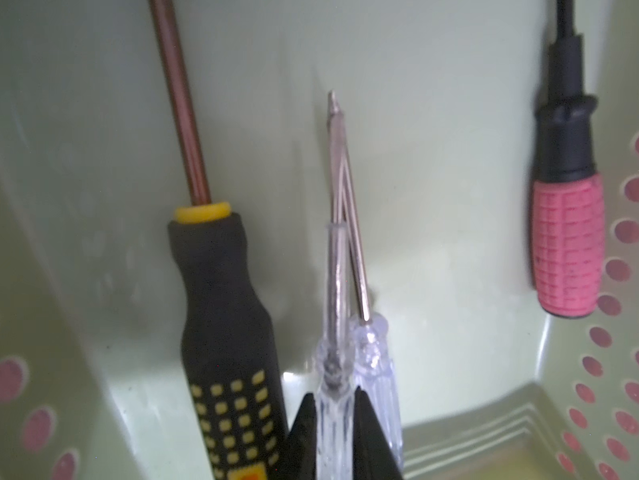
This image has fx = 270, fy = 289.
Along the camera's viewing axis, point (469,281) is eleven centimetres out.
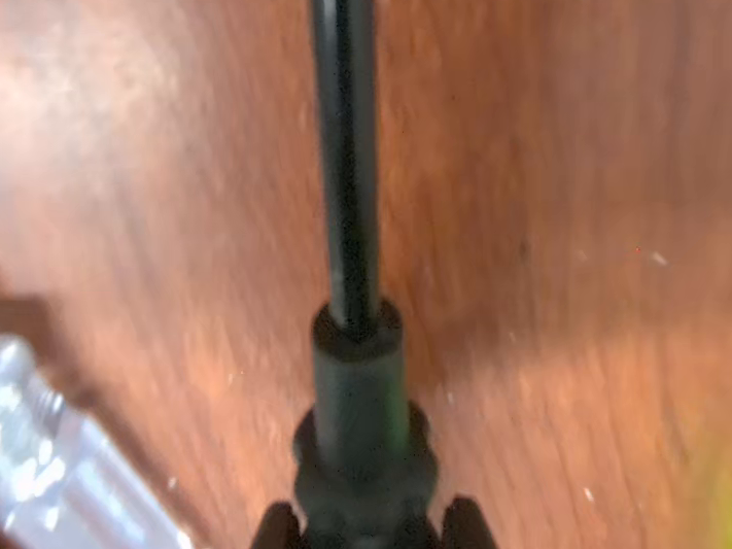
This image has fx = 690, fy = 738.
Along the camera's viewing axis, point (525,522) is fourteen centimetres out.
